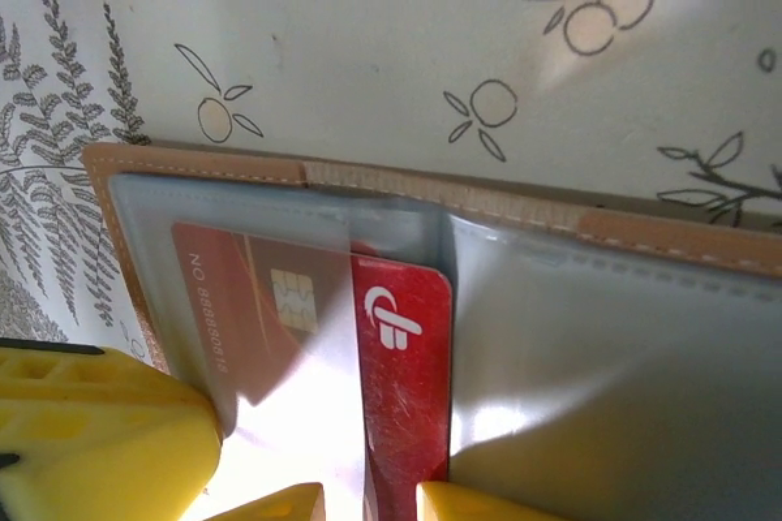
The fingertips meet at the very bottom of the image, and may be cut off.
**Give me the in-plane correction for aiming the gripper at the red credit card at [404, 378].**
right: 0.4 cm, up: 2.9 cm

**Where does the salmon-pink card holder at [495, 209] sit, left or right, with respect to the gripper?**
right

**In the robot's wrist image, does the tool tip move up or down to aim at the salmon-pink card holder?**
up

